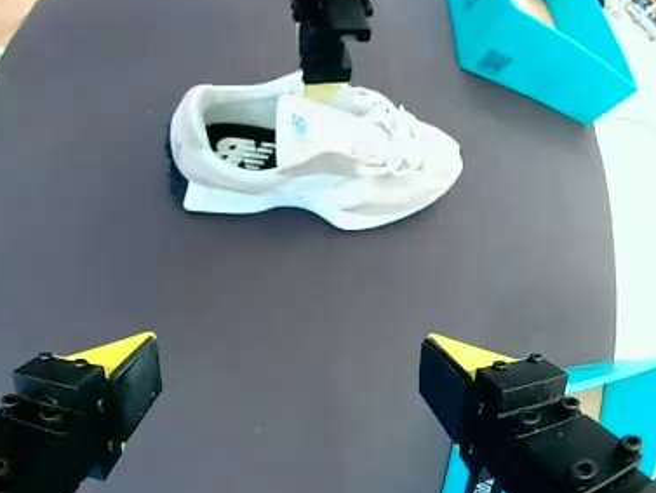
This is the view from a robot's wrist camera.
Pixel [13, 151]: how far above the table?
It's 0.0 centimetres up.

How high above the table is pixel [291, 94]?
Its height is 8.7 centimetres.

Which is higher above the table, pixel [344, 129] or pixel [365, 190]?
Pixel [344, 129] is higher.

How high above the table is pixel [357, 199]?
It's 5.1 centimetres up.

